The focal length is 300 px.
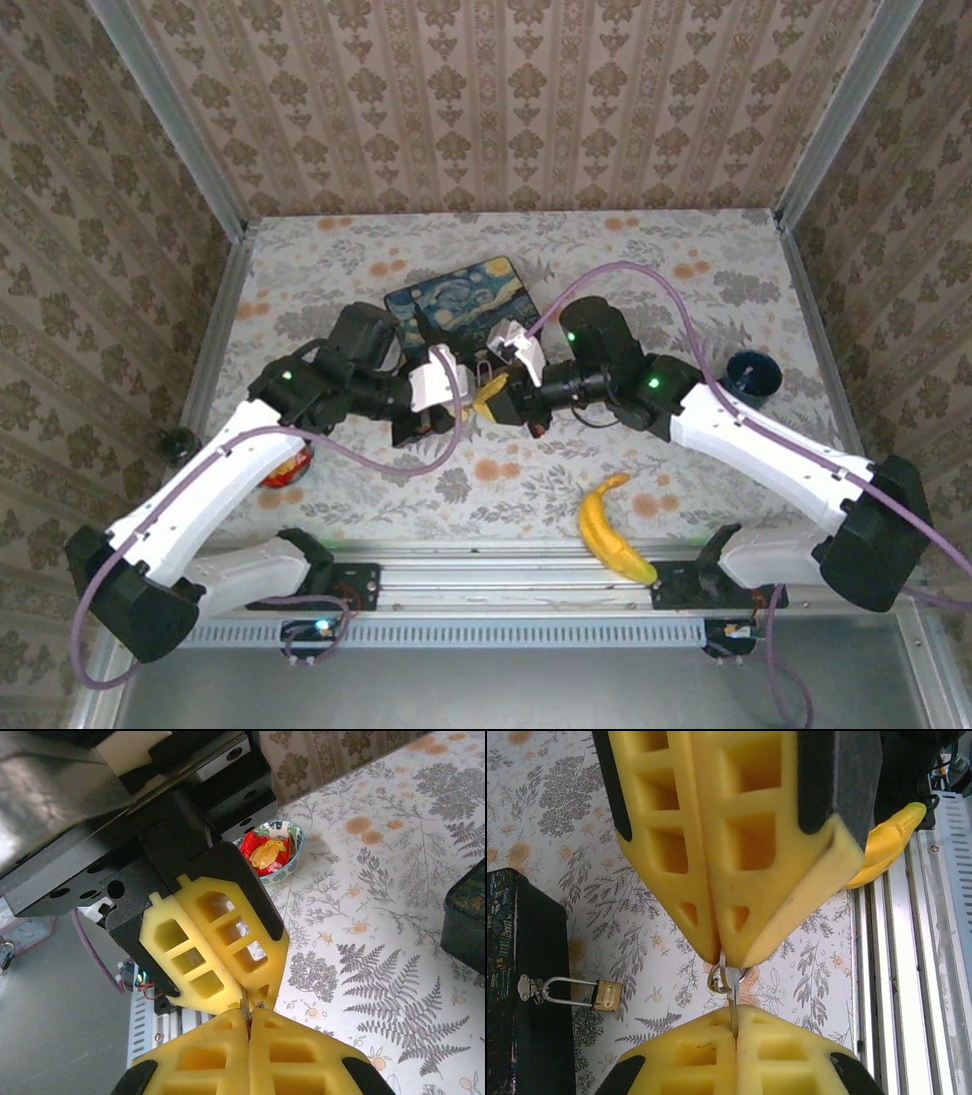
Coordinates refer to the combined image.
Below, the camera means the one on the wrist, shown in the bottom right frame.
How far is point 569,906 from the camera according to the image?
362mm

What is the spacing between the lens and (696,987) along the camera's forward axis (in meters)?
0.317

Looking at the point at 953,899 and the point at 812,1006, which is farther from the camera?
the point at 953,899

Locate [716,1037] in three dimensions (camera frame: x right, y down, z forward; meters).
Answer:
(-0.004, 0.030, 0.071)

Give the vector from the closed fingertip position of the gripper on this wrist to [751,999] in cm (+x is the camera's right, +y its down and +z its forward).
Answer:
(1.8, 5.5, 21.5)

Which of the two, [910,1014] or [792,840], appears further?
[910,1014]

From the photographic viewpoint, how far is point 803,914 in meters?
0.065

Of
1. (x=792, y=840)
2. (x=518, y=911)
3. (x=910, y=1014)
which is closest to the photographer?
(x=792, y=840)

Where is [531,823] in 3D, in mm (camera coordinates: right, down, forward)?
(-286, -128, 416)

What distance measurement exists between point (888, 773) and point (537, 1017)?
0.483m

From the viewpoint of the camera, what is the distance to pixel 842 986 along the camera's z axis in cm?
31.0

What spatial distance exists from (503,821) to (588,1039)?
0.341 m

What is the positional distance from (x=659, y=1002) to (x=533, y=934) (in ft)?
0.460

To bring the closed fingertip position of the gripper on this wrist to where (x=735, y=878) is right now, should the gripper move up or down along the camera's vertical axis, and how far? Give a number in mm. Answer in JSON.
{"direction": "up", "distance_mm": 41}

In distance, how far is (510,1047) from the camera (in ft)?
0.728

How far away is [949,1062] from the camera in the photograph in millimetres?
276

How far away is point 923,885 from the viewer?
1.140 feet

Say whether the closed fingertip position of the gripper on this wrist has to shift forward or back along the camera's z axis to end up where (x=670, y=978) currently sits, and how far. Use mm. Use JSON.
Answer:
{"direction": "forward", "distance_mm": 229}

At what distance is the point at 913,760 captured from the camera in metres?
0.352

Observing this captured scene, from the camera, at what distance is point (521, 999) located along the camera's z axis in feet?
0.789

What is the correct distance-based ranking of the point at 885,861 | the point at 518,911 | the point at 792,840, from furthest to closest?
the point at 885,861, the point at 518,911, the point at 792,840

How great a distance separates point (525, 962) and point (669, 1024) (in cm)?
14.4

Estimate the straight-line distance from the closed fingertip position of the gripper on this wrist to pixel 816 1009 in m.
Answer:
0.234

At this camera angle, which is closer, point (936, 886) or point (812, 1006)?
point (812, 1006)

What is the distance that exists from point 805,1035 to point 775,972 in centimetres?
25.1

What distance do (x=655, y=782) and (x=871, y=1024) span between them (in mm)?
315

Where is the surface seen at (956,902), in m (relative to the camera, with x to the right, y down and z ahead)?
(0.260, -0.012, 0.338)
